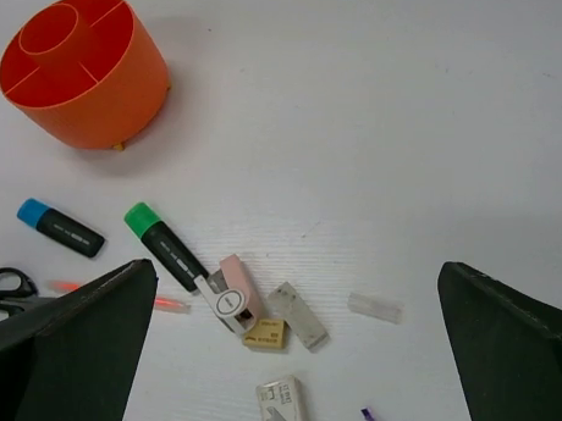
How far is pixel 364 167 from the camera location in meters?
0.435

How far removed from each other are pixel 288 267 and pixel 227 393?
0.366ft

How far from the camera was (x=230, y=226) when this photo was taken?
0.445m

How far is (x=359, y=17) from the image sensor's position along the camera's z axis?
20.25 inches

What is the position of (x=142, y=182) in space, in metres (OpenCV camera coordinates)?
(-0.141, -0.029, 0.493)

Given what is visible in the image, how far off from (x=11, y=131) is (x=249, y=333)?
40.3cm

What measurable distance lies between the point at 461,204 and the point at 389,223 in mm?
62

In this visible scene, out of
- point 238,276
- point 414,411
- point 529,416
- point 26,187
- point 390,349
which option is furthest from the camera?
point 26,187

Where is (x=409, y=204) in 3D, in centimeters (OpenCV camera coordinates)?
(11.0, -0.5, 40.8)

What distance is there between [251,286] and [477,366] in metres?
0.289

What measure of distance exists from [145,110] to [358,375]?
1.069 feet

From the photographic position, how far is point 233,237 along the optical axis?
43.9 cm

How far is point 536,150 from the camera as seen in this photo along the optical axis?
39.9 cm

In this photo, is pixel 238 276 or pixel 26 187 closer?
pixel 238 276

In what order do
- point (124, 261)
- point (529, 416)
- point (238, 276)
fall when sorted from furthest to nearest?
point (124, 261) → point (238, 276) → point (529, 416)

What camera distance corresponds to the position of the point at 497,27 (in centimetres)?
46.3

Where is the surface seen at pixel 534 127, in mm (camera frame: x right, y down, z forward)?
(221, -72, 409)

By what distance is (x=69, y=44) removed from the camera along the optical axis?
43.5cm

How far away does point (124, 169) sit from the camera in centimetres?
50.7

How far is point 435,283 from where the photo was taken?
0.375 meters

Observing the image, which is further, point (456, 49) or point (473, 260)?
point (456, 49)

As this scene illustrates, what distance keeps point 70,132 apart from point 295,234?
243 millimetres

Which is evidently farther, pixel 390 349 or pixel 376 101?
pixel 376 101
